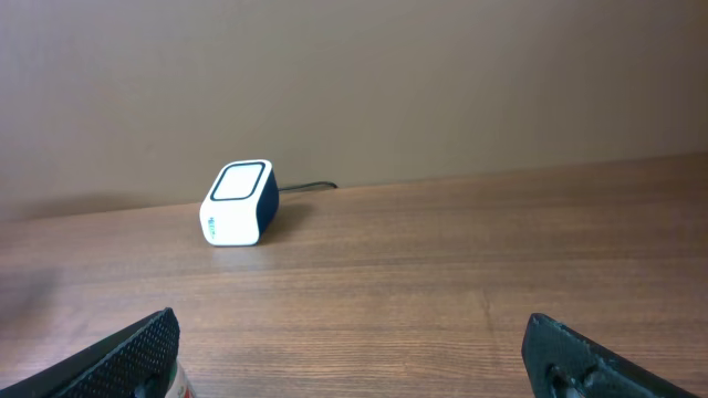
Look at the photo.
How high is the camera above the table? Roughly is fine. ~26 cm
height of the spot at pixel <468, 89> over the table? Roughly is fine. ~14 cm
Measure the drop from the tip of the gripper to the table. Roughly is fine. ~19 cm
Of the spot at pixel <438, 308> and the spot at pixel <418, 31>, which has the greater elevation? the spot at pixel <418, 31>
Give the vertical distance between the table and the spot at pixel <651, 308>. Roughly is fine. ~0 cm
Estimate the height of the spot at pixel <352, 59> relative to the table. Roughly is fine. ~21 cm
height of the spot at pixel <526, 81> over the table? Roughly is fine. ~15 cm
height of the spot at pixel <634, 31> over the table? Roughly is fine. ~19 cm
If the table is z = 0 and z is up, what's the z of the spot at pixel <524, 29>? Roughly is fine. ~22 cm
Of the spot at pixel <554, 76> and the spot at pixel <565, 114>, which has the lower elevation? the spot at pixel <565, 114>
